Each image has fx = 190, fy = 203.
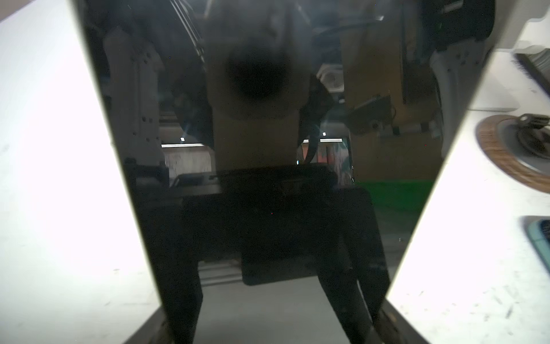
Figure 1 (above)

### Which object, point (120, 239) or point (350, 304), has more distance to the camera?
point (120, 239)

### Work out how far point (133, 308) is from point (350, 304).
13.5 centimeters

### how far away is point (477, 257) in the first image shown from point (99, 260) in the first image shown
28.1 centimeters

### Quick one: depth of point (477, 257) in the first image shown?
15.0 centimeters

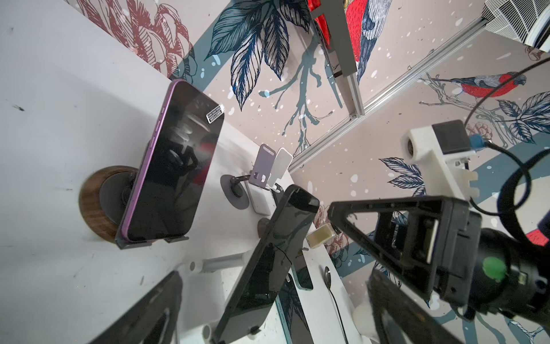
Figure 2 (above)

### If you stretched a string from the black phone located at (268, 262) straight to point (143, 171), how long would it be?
13.4 centimeters

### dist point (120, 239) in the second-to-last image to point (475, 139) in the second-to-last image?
35.4 centimeters

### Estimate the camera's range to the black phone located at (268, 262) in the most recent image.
17.8 centimeters

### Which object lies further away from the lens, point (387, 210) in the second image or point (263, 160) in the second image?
point (263, 160) in the second image

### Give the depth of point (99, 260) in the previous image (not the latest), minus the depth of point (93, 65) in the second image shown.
-15.3 centimeters

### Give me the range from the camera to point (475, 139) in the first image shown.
21.4 centimeters

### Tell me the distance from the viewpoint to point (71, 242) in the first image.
14.0 centimeters

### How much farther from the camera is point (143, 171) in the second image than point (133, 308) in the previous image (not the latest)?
4.6 centimeters

